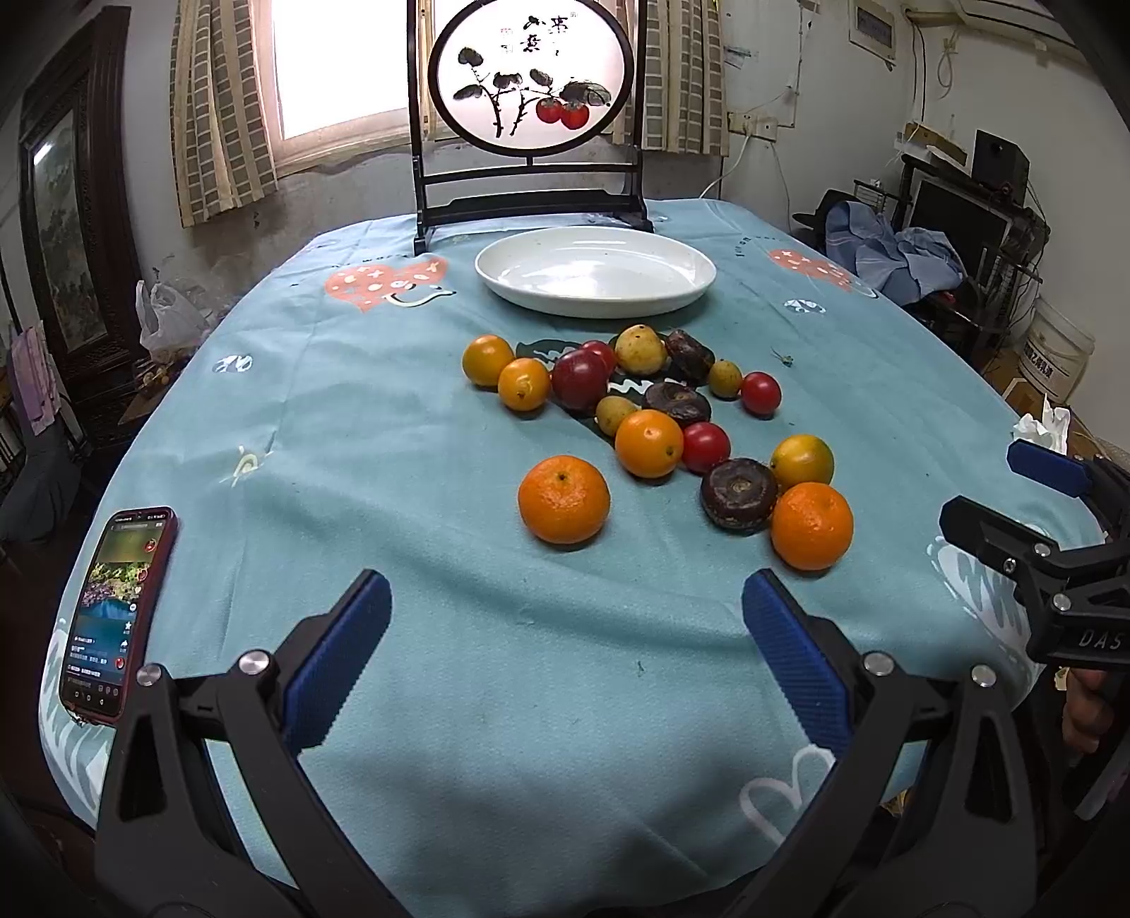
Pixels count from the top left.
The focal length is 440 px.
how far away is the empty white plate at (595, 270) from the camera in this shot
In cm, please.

47.2 centimetres

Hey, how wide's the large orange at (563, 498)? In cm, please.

4.4 centimetres

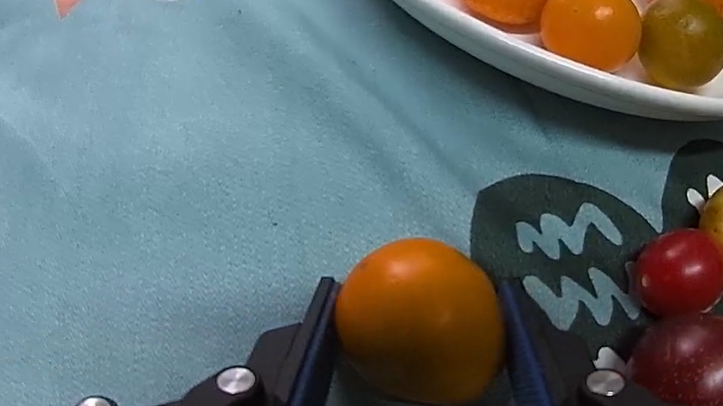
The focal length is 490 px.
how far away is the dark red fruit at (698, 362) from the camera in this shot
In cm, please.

9.5 centimetres

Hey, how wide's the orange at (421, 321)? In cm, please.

3.7 centimetres

